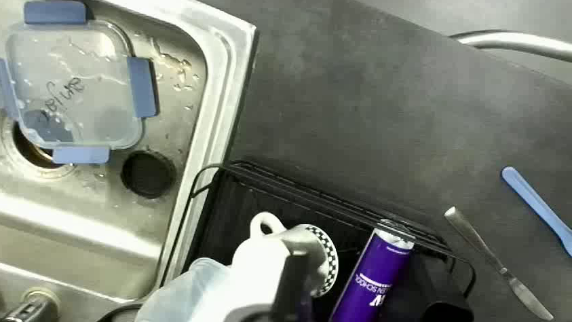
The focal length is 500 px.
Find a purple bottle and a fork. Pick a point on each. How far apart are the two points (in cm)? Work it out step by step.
Purple bottle: pixel (372, 285), depth ≈ 56.0 cm
Fork: pixel (545, 213), depth ≈ 62.6 cm
Offset in the image plane ≈ 23.4 cm
Depth offset = 62.6 - 56.0 = 6.6 cm
Straight-line distance = √(offset in the image plane² + depth offset²) = √(23.4² + 6.6²) = 24.3 cm
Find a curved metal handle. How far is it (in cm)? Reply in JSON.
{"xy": [571, 51], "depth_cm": 62.8}
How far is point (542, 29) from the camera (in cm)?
132.8
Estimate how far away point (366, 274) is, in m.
0.559
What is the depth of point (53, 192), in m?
0.618
